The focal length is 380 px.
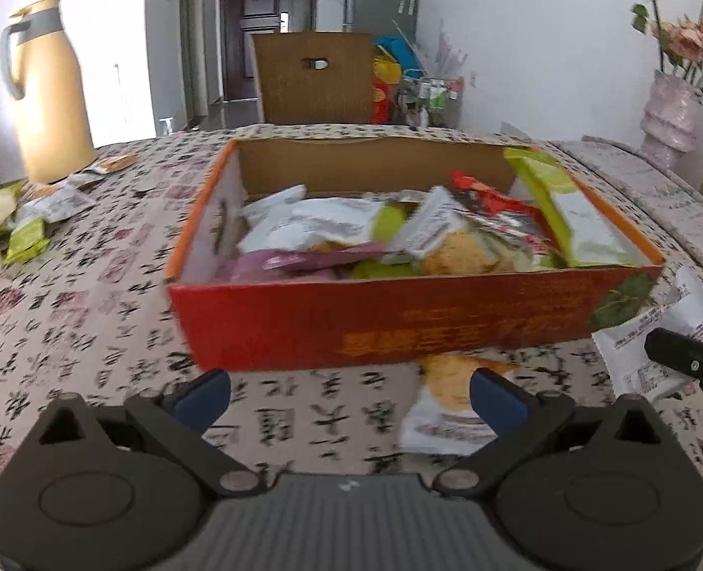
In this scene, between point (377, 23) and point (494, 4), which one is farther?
point (377, 23)

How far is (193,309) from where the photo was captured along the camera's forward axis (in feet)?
0.57

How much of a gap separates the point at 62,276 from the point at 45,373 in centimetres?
12.1

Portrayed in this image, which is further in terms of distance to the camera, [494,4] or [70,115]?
[494,4]

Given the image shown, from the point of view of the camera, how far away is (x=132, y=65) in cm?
195.7

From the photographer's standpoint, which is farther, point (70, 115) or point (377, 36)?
point (377, 36)

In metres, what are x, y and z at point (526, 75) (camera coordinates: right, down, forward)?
(0.698, -0.834, 1.212)

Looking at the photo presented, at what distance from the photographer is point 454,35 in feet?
5.93

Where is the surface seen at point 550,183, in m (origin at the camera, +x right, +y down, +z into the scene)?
(0.148, -0.075, 0.244)

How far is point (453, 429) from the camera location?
0.557 feet

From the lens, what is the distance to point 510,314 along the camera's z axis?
20.4 centimetres

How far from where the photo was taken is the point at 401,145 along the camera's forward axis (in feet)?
1.18

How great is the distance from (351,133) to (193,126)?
3.22 metres

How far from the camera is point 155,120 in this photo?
228.4 cm

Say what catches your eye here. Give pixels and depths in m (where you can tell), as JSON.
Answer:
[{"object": "yellow thermos jug", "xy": [51, 94]}, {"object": "red cardboard box", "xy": [408, 324], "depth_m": 0.198}]

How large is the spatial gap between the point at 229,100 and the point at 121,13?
7.616ft

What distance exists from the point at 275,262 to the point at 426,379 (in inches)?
4.37

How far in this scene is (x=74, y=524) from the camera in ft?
0.12
